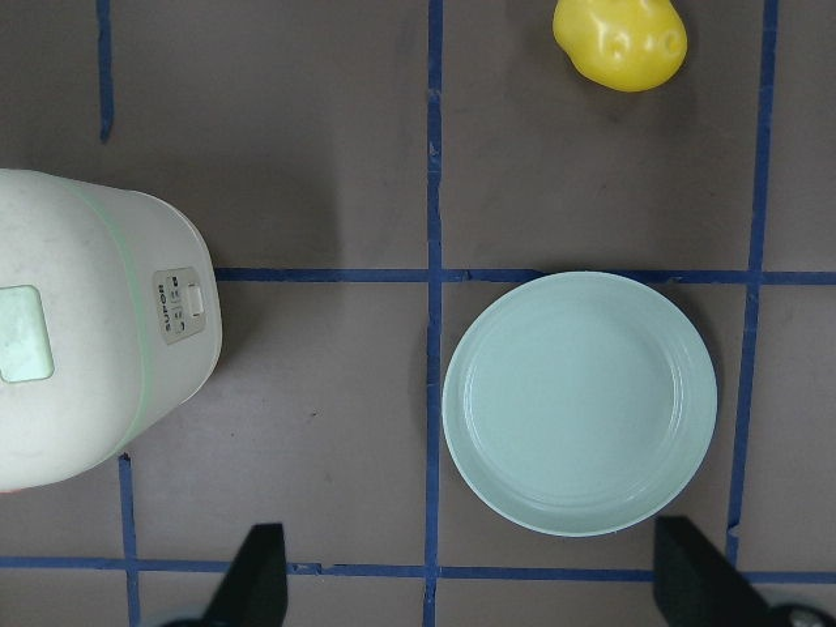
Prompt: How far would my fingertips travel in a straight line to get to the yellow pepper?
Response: roughly 353 mm

